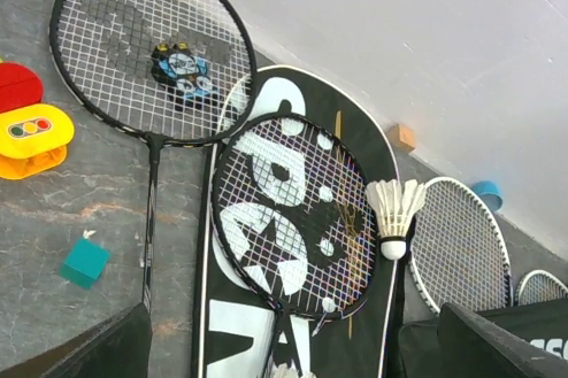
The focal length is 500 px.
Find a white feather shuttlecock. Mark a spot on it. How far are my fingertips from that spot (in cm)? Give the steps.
Where the fingertips would meet: at (293, 318), depth ≈ 14.9 cm
White feather shuttlecock: at (394, 201), depth ≈ 53.2 cm
Ahead = object depth − fingertip depth = 53.2 − 14.9 = 38.3 cm
Right of the fingertips ≈ 10.3 cm
Down from the fingertips ≈ -7.7 cm
Straight-line distance = √(ahead² + right² + down²) = √(38.3² + 10.3² + (-7.7)²) = 40.4 cm
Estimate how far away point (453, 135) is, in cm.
68.9
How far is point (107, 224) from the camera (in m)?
0.400
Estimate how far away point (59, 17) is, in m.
0.440
